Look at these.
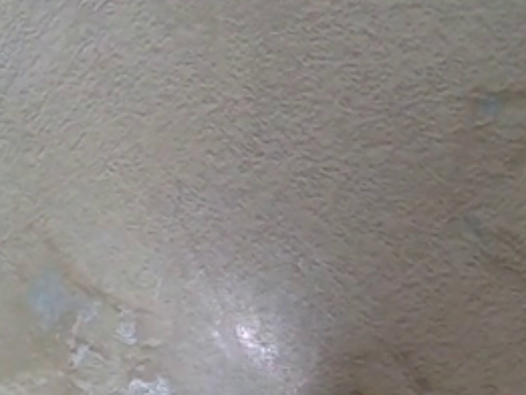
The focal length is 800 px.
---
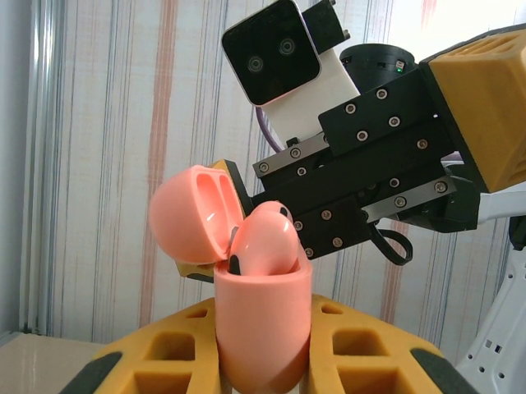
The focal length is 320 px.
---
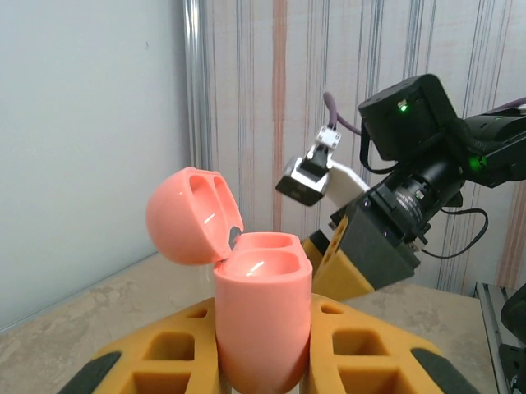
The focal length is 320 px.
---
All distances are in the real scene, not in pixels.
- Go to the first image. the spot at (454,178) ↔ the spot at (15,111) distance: 5.5 centimeters
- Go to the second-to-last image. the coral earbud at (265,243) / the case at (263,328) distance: 1.7 centimeters
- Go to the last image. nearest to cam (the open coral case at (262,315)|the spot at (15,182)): the open coral case at (262,315)
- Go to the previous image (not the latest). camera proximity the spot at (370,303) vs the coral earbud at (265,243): the coral earbud at (265,243)
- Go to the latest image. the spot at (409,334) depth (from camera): 6.6 centimeters
